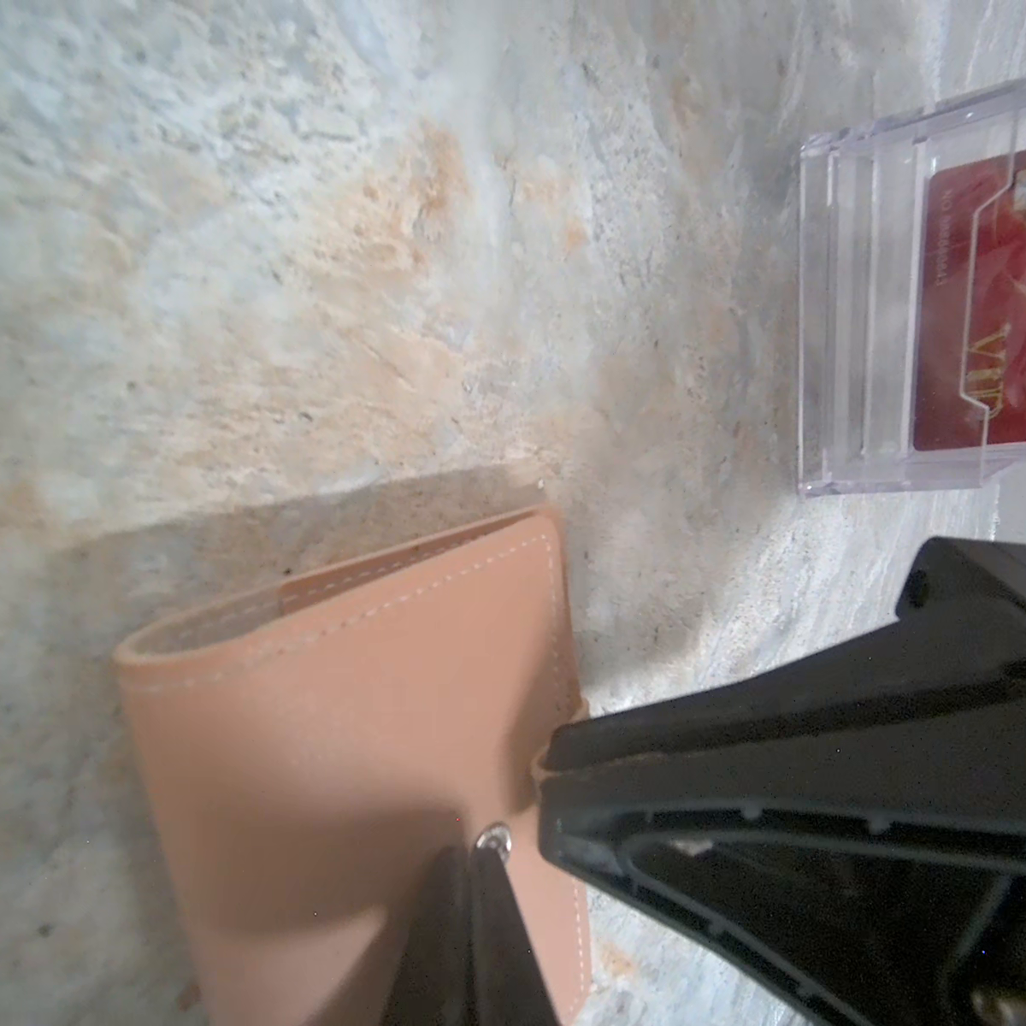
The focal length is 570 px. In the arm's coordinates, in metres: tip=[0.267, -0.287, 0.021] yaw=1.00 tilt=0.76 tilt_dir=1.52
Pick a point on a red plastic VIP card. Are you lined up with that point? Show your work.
Red plastic VIP card: at (995, 197)
Where the gripper would land if it went straight down: (419, 835)
Offset right in the image ≈ 0.180 m
Offset up in the image ≈ 0.136 m
Image right, in the arm's axes = (cos(yaw), sin(yaw)) = (cos(1.00), sin(1.00)) = (0.540, 0.841)
Image up, in the arm's axes = (-sin(yaw), cos(yaw)) = (-0.841, 0.540)
Move = offset right · image right + offset up · image up = 0.180 · (0.540, 0.841) + 0.136 · (-0.841, 0.540) = (-0.017, 0.225) m
Goal = tip + move = (0.267, -0.287) + (-0.017, 0.225) = (0.250, -0.062) m
Length of the move = √((-0.017)² + 0.225²) = 0.226 m
Lined up (within 0.02 m)? 0.226 ≥ 0.02, so no
